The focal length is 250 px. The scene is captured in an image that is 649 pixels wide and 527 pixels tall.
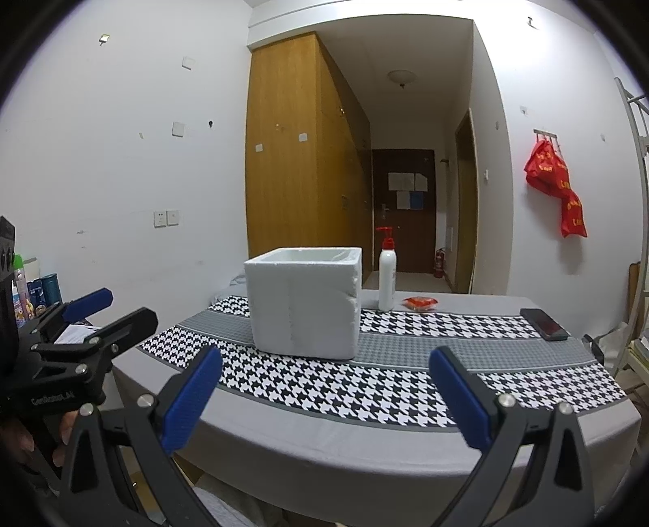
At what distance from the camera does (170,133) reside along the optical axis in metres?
1.020

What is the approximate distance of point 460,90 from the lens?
1.802 m

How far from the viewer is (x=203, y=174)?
1.330 m

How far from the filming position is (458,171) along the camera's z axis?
2.444 meters

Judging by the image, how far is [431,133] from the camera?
130.03 inches

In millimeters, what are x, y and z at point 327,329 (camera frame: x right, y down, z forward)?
(4, 84, 381)

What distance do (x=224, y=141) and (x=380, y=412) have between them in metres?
1.800

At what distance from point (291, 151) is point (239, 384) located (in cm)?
163.9

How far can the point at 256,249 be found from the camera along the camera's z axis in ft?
6.166

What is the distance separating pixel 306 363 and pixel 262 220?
157.8 centimetres

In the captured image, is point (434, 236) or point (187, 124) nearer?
point (187, 124)

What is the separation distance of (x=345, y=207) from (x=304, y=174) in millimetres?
800

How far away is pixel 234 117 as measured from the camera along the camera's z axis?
149.3 cm

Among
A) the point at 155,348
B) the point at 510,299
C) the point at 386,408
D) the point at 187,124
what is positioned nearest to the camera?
the point at 386,408

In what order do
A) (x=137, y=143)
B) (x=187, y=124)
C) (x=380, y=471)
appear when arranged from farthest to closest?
(x=187, y=124)
(x=137, y=143)
(x=380, y=471)

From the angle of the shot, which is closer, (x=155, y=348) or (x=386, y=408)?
(x=386, y=408)

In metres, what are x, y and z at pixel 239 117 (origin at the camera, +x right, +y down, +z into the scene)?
(-0.659, -1.211, 1.540)

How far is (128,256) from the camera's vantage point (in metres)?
0.921

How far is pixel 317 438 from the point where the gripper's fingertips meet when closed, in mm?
178

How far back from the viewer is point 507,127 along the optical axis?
0.996 m

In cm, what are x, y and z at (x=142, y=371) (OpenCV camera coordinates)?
(-31.8, 16.7, 32.4)

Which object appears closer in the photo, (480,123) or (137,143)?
(137,143)

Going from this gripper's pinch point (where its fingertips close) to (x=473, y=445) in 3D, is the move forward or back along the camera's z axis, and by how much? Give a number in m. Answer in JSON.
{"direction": "back", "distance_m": 0.069}

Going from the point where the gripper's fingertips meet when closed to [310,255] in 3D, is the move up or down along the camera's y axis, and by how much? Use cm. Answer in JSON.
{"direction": "up", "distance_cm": 7.9}

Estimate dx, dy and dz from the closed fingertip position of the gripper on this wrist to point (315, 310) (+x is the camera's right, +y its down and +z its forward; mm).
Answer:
(-16, 17, 248)

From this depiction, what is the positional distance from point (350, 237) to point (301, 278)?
7.410 feet

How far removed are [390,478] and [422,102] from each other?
12.236ft
